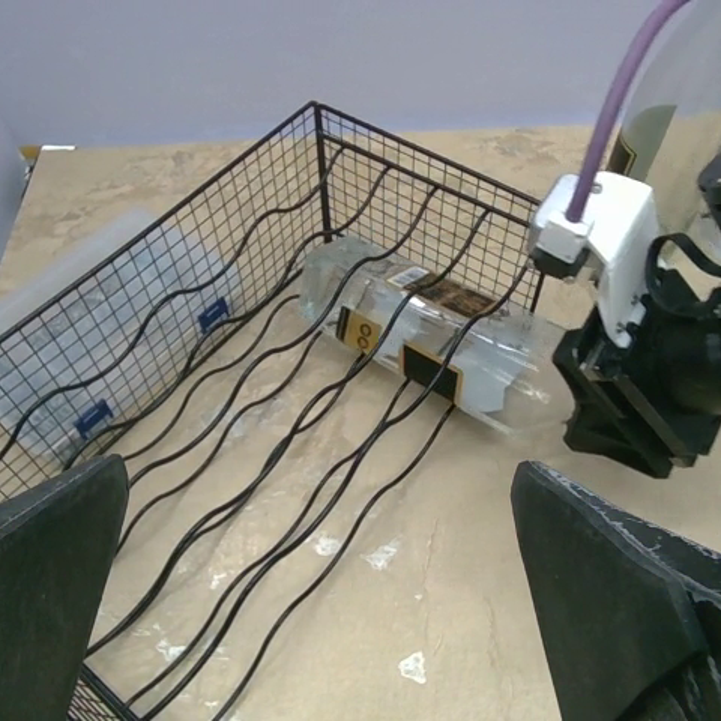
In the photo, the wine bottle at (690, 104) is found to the right of the gripper.
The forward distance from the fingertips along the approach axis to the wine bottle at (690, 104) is 14 inches.
